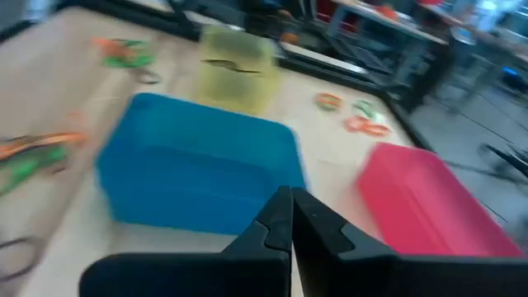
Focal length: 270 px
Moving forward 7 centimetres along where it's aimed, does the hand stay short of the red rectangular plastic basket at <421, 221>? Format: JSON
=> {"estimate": true}
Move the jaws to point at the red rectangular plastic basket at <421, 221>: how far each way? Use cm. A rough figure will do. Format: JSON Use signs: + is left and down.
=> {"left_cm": -16, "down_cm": 12}
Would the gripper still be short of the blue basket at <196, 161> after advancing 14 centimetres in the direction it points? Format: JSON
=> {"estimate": true}
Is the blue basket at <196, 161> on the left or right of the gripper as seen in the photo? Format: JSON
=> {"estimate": "left"}
